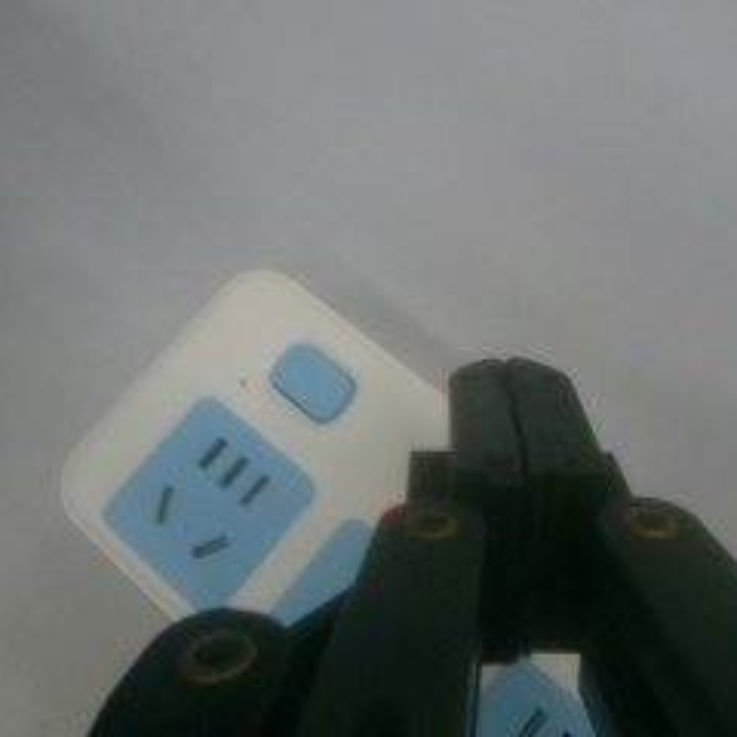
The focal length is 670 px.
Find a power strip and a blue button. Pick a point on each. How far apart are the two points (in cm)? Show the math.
Power strip: pixel (210, 474), depth ≈ 14.2 cm
Blue button: pixel (311, 379), depth ≈ 14.6 cm
Offset in the image plane ≈ 2.9 cm
Depth offset = 14.6 − 14.2 = 0.4 cm
Distance = √(offset in the image plane² + depth offset²) = √(2.9² + 0.4²) = 2.9 cm
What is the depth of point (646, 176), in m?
0.189
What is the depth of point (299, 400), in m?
0.145
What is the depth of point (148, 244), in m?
0.190
